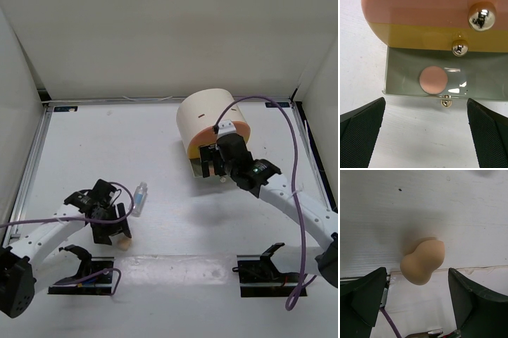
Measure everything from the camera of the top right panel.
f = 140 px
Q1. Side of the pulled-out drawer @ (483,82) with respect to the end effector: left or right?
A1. Right.

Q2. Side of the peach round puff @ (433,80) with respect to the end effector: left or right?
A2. Right.

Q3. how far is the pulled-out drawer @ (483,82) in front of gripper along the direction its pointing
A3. 10.4 centimeters.

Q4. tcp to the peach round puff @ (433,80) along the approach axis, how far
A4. 10.6 centimeters.

